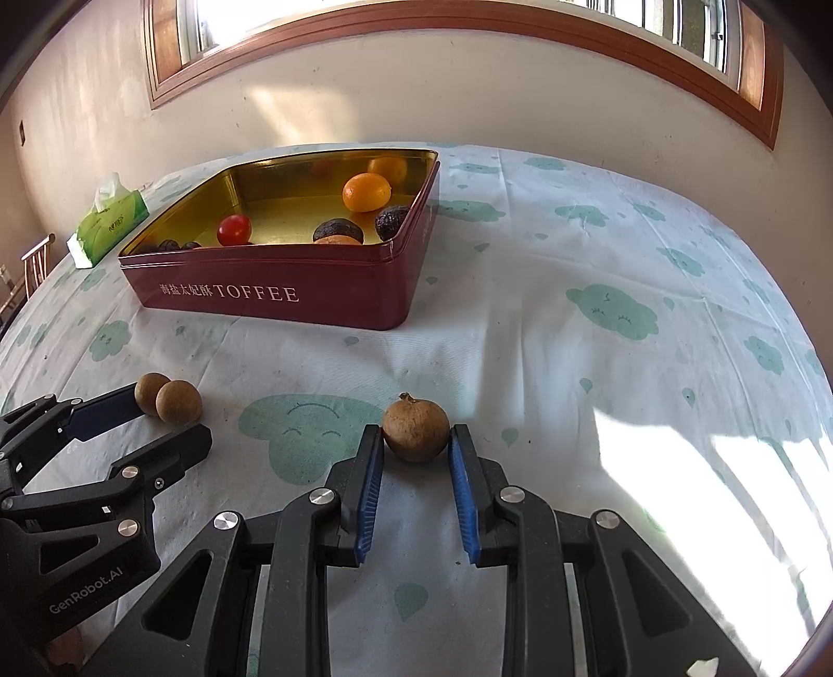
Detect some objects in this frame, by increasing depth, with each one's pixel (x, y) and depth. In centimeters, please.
- dark red metal tin: [177, 262]; 15.2 cm
- dark wrinkled fruit: [340, 226]; 18.6 cm
- dark wrinkled fruit: [389, 221]; 19.7 cm
- red cherry tomato: [234, 229]; 21.7 cm
- orange citrus fruit: [368, 191]; 24.0 cm
- orange citrus fruit: [394, 169]; 25.8 cm

